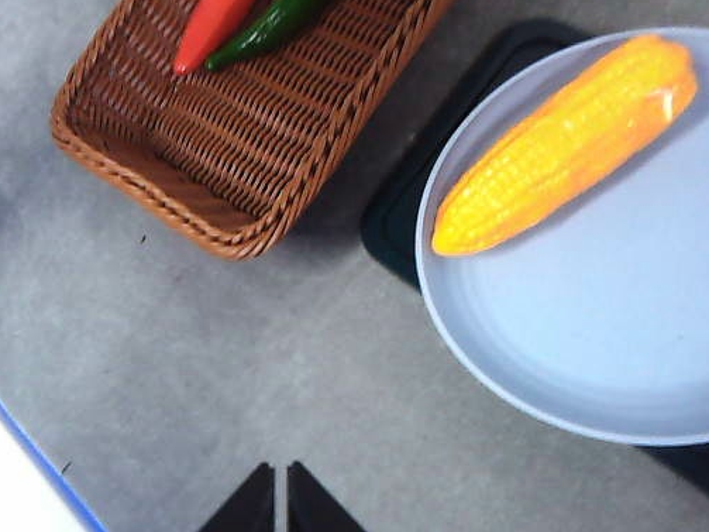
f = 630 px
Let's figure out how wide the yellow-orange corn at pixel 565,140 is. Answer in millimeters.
44 millimeters
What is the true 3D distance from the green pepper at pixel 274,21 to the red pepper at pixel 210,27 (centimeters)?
4.2 centimeters
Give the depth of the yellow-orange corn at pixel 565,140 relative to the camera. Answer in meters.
0.288 meters
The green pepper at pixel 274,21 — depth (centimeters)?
39.0 centimeters
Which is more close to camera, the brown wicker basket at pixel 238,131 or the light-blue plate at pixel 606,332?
the light-blue plate
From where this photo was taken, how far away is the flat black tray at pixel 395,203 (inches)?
14.2 inches
